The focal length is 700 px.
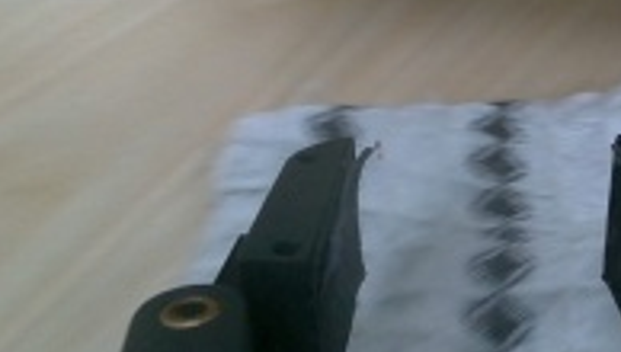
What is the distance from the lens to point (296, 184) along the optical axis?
0.298 ft

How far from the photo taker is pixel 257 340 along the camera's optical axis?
76 mm

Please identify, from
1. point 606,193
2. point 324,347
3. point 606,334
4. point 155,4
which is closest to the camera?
point 324,347

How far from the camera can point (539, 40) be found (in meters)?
0.178

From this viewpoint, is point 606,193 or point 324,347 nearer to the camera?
point 324,347

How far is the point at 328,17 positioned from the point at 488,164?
0.193ft

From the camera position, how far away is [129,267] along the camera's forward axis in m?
0.153

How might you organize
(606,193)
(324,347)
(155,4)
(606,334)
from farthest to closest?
(155,4) → (606,193) → (606,334) → (324,347)

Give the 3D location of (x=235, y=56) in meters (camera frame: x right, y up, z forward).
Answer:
(-0.018, 0.030, 0.178)

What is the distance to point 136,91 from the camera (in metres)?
0.174

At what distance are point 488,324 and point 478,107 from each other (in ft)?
0.183

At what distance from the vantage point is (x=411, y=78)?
0.569 ft

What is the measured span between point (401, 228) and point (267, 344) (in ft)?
0.271

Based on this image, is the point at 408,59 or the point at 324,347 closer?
the point at 324,347

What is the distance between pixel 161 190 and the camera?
0.528 feet

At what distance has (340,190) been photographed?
0.292 ft

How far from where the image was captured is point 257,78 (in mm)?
175

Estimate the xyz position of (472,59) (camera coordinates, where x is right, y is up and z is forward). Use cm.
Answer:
(4.2, 3.0, 17.6)

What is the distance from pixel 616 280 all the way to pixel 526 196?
56 millimetres

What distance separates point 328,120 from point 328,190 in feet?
0.268

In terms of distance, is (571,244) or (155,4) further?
(155,4)

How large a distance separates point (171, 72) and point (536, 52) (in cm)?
9.3

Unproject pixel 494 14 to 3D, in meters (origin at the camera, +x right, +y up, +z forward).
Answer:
(0.050, 0.044, 0.183)
